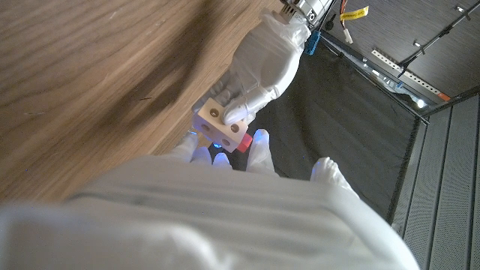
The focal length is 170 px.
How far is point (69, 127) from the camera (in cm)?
17.7
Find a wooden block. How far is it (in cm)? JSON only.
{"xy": [226, 135], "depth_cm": 20.3}
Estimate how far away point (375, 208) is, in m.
0.743
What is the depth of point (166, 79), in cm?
26.4
